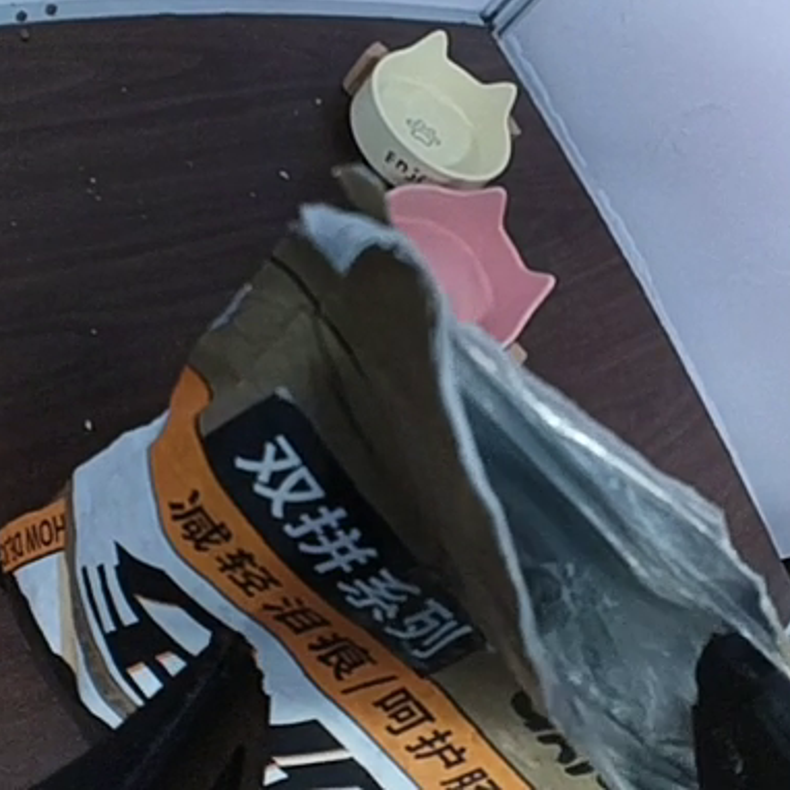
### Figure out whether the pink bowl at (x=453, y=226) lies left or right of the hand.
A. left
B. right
A

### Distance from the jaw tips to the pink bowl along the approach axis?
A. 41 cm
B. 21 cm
A

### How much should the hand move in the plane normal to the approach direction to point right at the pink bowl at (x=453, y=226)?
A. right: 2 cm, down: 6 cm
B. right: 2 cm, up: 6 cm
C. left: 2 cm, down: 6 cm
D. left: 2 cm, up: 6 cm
C

